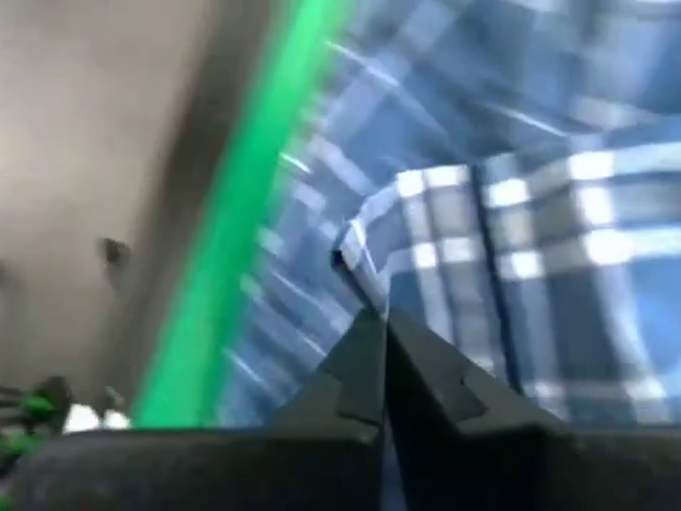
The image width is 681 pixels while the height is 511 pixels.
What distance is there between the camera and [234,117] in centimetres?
14.7

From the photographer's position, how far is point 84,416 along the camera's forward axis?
168 mm

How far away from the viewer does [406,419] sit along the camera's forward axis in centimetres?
8.3

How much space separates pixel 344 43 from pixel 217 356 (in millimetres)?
118

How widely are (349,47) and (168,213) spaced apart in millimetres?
79

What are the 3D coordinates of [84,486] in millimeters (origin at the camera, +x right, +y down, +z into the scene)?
(-19, 18, 35)

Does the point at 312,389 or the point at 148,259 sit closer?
the point at 312,389

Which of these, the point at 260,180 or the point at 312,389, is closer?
the point at 312,389

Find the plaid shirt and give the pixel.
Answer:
[376,277]

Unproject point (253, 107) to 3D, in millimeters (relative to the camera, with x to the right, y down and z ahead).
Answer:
(-28, -48, 147)

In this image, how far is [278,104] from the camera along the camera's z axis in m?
0.149

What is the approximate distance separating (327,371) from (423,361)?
17 mm

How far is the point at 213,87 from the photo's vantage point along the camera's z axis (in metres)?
0.143

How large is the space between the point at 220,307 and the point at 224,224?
0.030 metres

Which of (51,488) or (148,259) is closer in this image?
(51,488)

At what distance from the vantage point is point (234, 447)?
3.4cm

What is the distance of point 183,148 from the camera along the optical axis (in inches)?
5.78

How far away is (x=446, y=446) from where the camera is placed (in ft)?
0.216
